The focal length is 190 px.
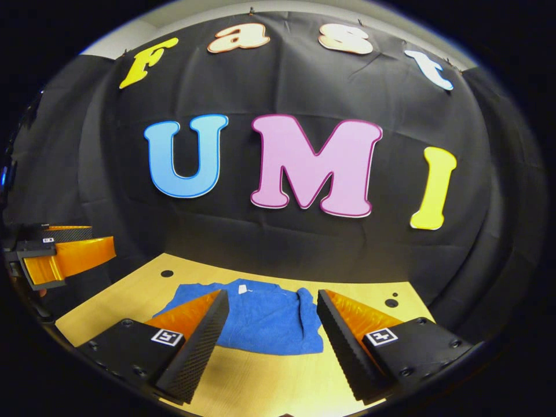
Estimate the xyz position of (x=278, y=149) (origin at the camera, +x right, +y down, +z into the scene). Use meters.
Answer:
(0.002, -0.181, 0.482)

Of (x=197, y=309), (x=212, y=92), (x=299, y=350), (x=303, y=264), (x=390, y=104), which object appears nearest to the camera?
(x=197, y=309)

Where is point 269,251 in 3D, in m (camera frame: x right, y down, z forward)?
(-0.030, 0.169, 0.627)

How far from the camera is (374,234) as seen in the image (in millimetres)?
531

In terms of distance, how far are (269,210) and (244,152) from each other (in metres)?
0.209

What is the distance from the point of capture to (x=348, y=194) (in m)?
0.493

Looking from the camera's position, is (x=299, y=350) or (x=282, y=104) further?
(x=282, y=104)

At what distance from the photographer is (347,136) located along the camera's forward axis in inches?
17.14

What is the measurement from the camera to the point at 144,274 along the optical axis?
545 millimetres

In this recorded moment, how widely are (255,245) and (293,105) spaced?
515 mm

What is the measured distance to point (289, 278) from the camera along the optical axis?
66.5 cm

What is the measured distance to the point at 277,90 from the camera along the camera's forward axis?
0.429 meters

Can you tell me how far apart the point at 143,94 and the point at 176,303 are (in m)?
0.850

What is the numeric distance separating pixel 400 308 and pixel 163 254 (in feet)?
3.310

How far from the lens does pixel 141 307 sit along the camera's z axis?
1.205 feet

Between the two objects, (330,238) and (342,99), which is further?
(330,238)

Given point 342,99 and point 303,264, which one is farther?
point 303,264

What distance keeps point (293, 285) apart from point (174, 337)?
0.634 m

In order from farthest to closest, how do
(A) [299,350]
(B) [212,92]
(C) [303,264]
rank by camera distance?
(C) [303,264] > (B) [212,92] > (A) [299,350]

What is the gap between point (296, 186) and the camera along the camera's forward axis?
20.24 inches

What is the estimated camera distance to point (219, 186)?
55.6 cm

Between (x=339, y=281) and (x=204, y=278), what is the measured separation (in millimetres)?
511

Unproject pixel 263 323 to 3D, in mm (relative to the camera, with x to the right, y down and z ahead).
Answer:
(-36, 360, 422)
